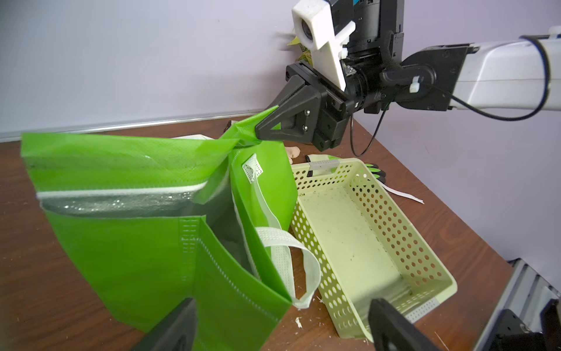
what sideways move puts the gripper in line with the empty pale green perforated basket at (358, 237)?
Answer:
About 6.8 inches right.
Would the hand remain short of the empty pale green perforated basket at (358, 237) following a 20 inches forward move along its axis? True or false?
Answer:
False
